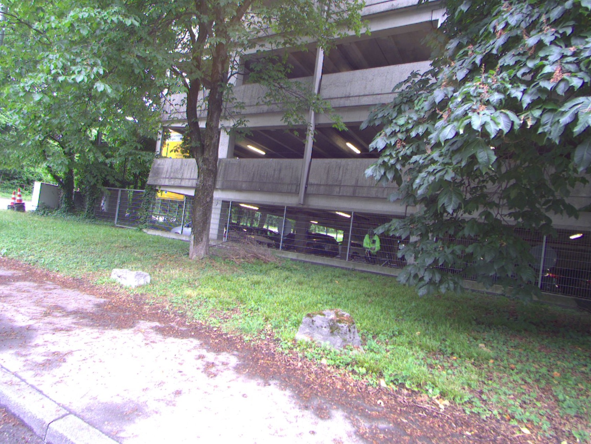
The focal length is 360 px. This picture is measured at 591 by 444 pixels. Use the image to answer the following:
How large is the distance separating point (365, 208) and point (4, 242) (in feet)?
33.2

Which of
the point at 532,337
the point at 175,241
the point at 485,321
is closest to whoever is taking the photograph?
the point at 532,337

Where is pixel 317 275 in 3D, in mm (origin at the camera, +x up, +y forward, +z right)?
(-1178, 8382, 498)

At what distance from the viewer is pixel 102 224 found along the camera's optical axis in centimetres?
1748

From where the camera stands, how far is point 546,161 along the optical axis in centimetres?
368

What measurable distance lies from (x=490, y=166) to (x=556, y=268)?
8260 mm

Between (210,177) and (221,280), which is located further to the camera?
(210,177)

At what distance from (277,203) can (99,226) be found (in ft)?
30.3

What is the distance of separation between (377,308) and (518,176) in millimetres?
2882

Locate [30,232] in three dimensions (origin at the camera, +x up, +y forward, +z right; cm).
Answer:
(-32, 1083, -818)

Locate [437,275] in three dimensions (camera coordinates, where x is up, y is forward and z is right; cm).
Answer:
(-69, 492, 188)

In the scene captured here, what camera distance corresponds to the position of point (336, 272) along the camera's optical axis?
9635 millimetres

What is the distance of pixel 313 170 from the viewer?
41.3 ft

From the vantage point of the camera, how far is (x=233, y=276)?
7.29 meters

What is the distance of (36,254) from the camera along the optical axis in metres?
8.05

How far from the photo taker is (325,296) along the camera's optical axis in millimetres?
6264

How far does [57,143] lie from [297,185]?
12.3 m

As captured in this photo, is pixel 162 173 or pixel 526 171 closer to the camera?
pixel 526 171

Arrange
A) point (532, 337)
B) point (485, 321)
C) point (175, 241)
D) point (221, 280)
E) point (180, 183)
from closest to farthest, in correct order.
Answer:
1. point (532, 337)
2. point (485, 321)
3. point (221, 280)
4. point (175, 241)
5. point (180, 183)

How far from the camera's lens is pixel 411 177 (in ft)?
19.7

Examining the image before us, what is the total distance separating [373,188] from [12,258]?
9461 millimetres

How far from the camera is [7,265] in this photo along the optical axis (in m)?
6.77

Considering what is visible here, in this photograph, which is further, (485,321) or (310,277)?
(310,277)
